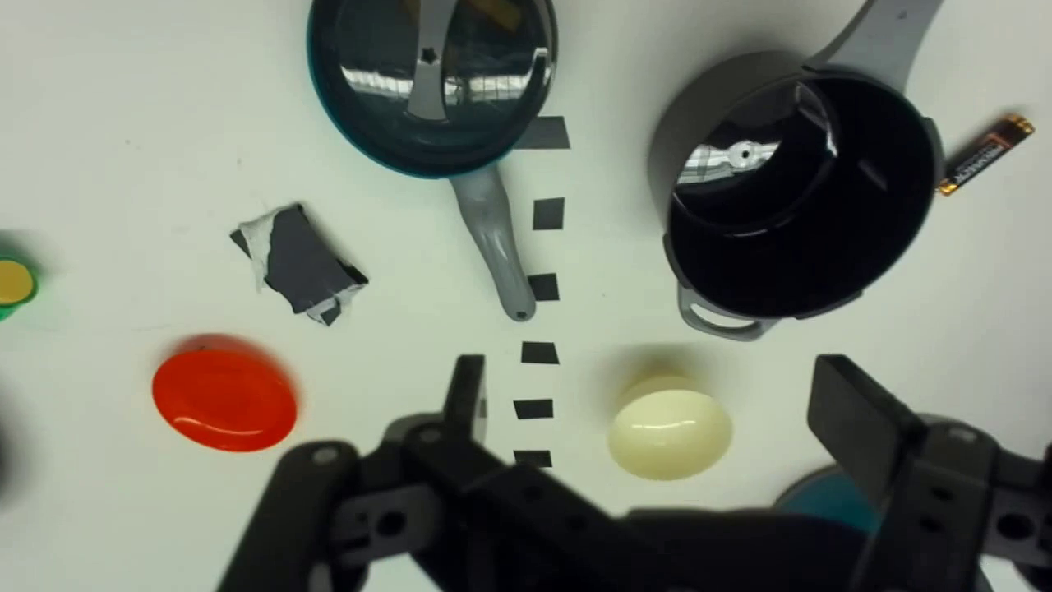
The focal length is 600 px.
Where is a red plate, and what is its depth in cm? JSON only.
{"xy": [223, 398], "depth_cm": 42.4}
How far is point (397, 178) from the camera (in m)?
0.34
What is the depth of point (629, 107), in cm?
31.9
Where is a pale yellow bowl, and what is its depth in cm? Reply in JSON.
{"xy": [670, 437], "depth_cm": 42.9}
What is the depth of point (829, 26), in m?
0.30
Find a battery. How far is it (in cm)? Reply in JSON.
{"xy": [986, 154], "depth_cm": 31.7}
